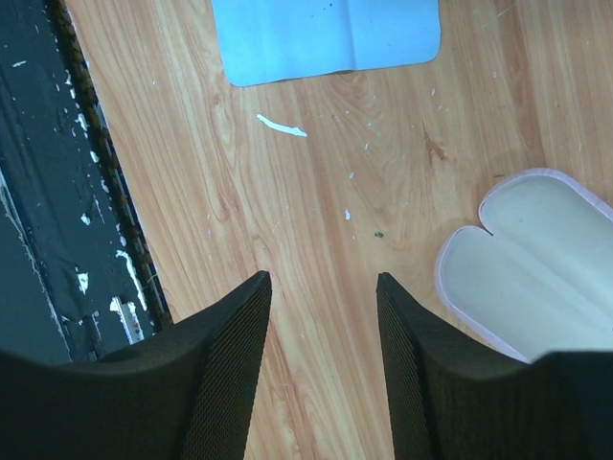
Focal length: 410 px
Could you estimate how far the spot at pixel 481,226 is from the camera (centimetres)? approximately 26.9 centimetres
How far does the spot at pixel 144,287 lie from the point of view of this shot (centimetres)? approximately 29.7 centimetres
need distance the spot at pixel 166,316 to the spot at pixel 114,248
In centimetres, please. approximately 5.9 centimetres
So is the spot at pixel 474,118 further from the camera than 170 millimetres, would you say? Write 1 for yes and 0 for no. 1
